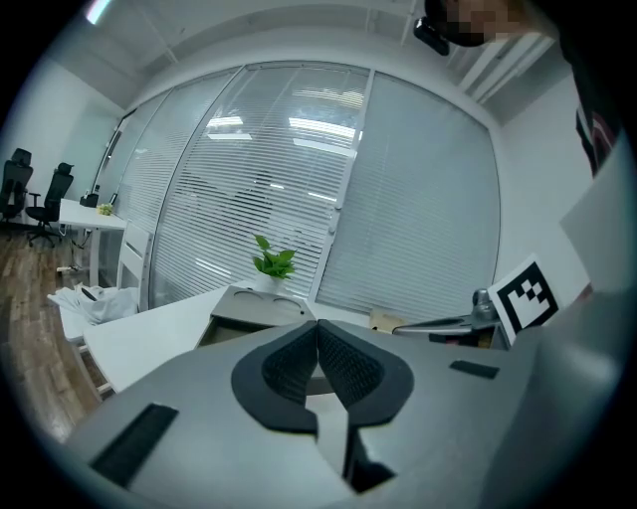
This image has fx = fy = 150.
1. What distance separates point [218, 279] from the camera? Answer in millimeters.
684 millimeters
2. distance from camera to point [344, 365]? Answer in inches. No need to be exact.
3 inches
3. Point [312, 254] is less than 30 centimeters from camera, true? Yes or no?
no
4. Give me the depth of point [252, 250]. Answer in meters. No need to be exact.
0.68 meters
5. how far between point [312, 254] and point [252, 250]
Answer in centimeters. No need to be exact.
28 centimeters
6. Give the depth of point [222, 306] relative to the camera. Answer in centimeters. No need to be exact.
28 centimeters
